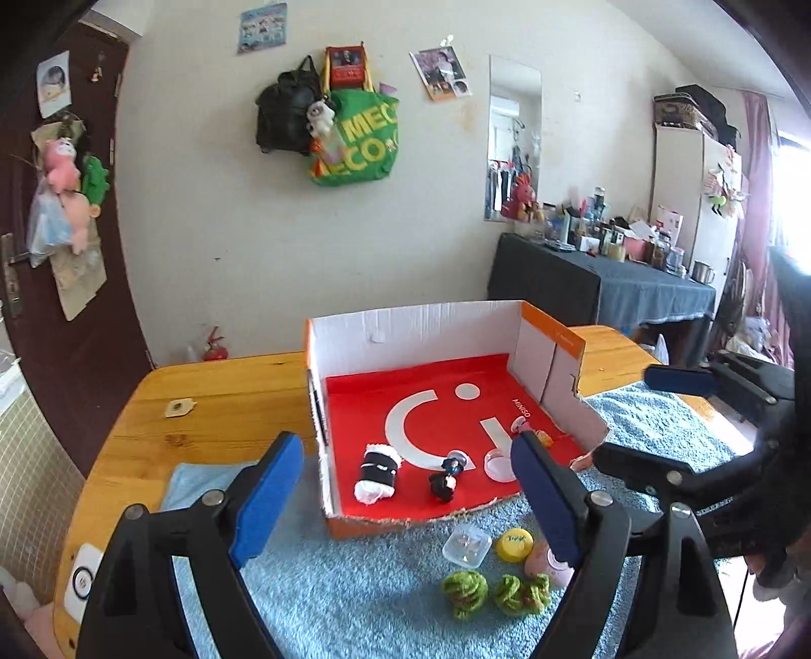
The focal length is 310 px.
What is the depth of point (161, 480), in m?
0.240
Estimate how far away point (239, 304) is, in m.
1.215
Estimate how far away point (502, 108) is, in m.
1.114
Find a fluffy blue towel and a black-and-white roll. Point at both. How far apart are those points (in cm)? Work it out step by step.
Fluffy blue towel: pixel (355, 598), depth ≈ 17.2 cm
Black-and-white roll: pixel (379, 474), depth ≈ 25.8 cm
Difference across the image ≈ 7.8 cm
Depth difference = 25.8 − 17.2 = 8.6 cm
Total distance = √(difference across the image² + depth difference²) = √(7.8² + 8.6²) = 11.6 cm
